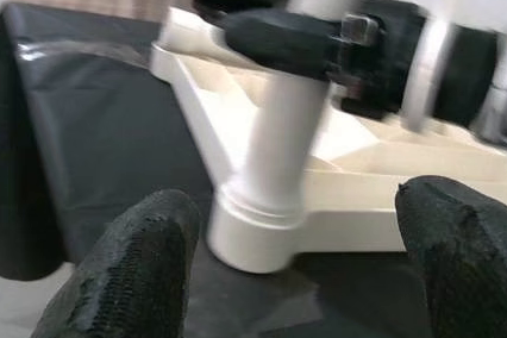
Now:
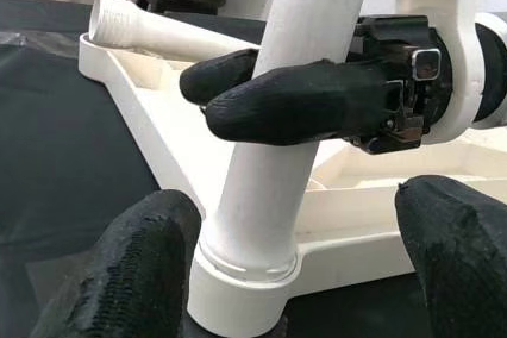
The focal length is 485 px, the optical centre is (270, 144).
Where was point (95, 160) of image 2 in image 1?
[160, 150]
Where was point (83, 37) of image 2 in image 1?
[155, 43]
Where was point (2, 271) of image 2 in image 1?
[86, 229]
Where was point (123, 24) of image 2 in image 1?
[188, 37]
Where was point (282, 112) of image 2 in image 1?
moved
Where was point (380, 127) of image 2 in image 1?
moved
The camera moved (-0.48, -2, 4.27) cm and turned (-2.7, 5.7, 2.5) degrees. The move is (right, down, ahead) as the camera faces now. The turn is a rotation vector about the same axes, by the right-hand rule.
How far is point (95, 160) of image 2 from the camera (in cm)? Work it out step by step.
Same point in image 1: (160, 150)
Lens distortion: small
Without the rotation = (160, 150) rotated by (2.7, -5.7, -2.5) degrees = (108, 133)
Shift in y = 133 − 160 = -27 px
Pixels from centre = 133 − 144 = -11 px
Depth = (focal length × move down − pixels from centre × move ahead) / shift = (485 × (-2) − (-11) × 4.27) / (-27) = (-970 − (-46.97)) / (-27) = -923.03 / (-27) = 34.2 cm
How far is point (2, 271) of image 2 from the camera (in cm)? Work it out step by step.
Same point in image 1: (86, 229)
Lens distortion: small
Without the rotation = (86, 229) rotated by (2.7, -5.7, -2.5) degrees = (34, 218)
Shift in y = 218 − 271 = -53 px
Pixels from centre = 218 − 144 = 74 px
Depth = (focal length × move down − pixels from centre × move ahead) / shift = (485 × (-2) − 74 × 4.27) / (-53) = (-970 − 315.98) / (-53) = -1285.98 / (-53) = 24.3 cm
